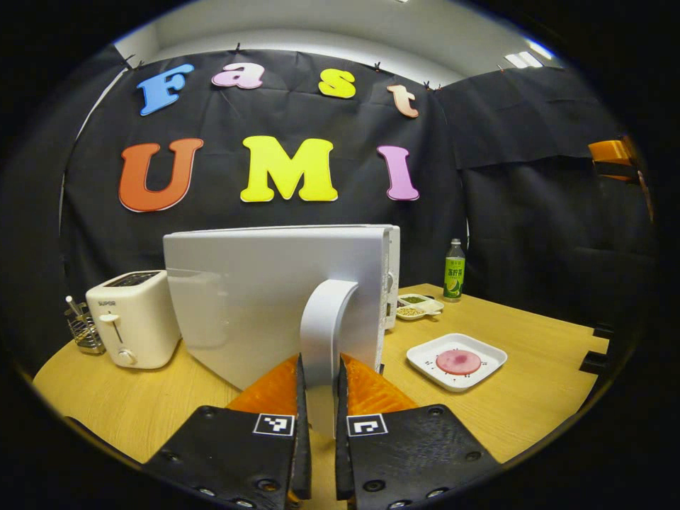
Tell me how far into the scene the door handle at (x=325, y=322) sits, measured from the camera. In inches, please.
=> I'd say 4.1in.
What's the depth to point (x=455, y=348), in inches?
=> The camera is 13.8in from point (x=455, y=348).
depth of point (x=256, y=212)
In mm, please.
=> 683mm or so.
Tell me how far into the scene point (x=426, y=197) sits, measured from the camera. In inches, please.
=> Close to 37.1in.
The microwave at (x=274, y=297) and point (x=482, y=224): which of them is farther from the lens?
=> The farther one is point (x=482, y=224).
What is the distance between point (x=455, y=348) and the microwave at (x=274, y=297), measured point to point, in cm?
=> Straight line: 36.7cm.
